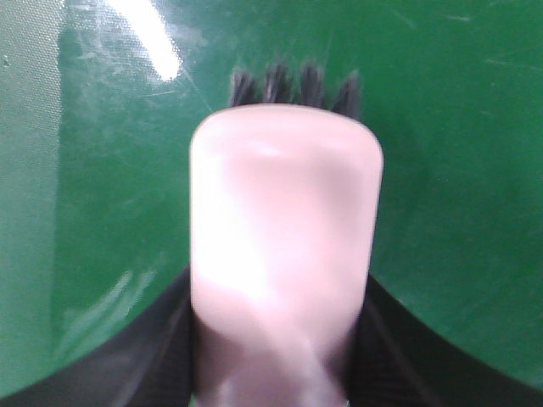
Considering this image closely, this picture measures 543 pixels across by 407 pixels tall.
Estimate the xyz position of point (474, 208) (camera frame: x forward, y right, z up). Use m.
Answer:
(0.208, 0.100, -0.009)

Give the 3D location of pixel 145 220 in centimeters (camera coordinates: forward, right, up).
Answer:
(21.3, -6.4, -1.6)

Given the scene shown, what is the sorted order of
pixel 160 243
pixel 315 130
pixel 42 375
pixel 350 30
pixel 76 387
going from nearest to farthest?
pixel 76 387
pixel 315 130
pixel 350 30
pixel 160 243
pixel 42 375

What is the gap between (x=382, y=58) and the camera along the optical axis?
0.620 feet

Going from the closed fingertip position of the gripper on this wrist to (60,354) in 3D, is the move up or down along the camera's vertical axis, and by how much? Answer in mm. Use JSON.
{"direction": "down", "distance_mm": 64}

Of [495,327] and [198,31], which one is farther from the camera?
[495,327]

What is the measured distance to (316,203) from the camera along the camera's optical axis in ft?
0.30

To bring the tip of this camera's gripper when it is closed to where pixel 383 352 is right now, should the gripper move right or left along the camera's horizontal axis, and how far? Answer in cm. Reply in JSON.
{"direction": "right", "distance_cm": 2.4}

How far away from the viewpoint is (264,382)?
0.10 metres

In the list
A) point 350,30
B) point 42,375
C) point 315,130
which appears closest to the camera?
point 315,130

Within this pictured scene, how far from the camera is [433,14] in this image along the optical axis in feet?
0.60

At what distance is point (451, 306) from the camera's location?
225 millimetres

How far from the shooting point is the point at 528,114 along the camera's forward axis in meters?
0.19

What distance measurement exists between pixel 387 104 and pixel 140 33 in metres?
0.12

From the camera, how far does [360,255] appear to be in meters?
0.10

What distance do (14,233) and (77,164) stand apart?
0.173 feet

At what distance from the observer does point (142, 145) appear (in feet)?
0.66

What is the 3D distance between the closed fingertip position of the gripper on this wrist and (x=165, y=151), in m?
0.11

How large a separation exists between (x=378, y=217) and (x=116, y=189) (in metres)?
0.13

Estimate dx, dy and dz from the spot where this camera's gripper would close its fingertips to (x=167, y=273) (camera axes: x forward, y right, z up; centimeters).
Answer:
(10.2, -5.5, -1.4)

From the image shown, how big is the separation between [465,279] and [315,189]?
0.17 m

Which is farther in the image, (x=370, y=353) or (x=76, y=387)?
(x=370, y=353)

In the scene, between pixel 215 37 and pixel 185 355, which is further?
pixel 215 37

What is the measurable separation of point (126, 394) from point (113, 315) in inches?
7.25

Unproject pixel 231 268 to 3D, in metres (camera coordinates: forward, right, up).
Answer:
(0.094, -0.009, -0.018)

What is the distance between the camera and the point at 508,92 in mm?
192

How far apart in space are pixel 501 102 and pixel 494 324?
118 mm
